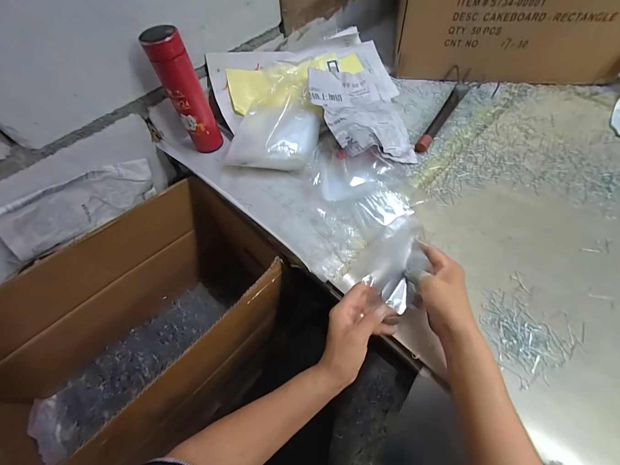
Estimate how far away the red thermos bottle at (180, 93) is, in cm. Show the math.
Edges: (154, 25), (216, 150)
True size ≈ 27.0 cm
Apparent size = √((216 − 154)² + (150 − 25)²) = 140 px
Focal length ≈ 270 px
Depth = focal length × true size / apparent size = 270 × 27.0 / 140 = 52.1 cm
